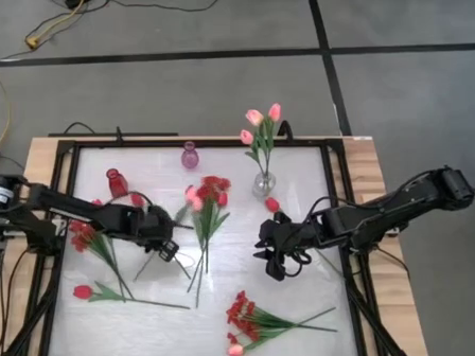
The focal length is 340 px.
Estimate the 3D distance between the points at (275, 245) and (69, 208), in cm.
47.3
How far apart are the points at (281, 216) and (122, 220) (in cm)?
41.2
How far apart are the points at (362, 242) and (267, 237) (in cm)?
28.2
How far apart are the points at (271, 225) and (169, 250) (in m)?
0.278
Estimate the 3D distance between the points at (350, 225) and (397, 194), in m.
0.112
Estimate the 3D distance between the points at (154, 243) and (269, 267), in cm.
31.6
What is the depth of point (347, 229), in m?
0.722
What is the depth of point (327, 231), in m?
0.751
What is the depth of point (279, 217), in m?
0.893
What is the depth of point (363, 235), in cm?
88.7
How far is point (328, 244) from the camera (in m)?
0.737
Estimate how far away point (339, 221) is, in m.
0.732
